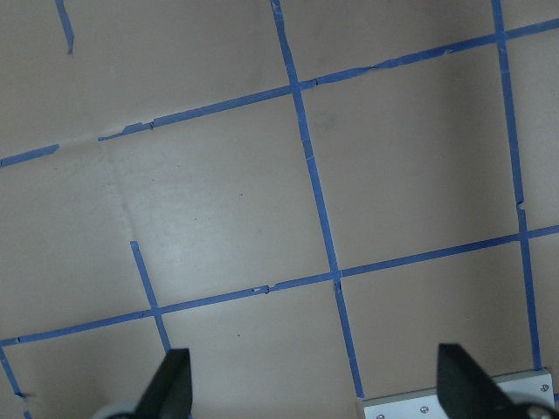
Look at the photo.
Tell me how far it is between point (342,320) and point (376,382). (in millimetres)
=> approximately 103 mm
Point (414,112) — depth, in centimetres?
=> approximately 47.7 cm
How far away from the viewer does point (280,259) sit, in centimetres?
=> approximately 52.3 cm
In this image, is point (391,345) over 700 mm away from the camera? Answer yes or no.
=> no
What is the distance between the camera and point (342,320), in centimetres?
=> approximately 53.7 cm
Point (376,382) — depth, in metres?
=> approximately 0.555 m
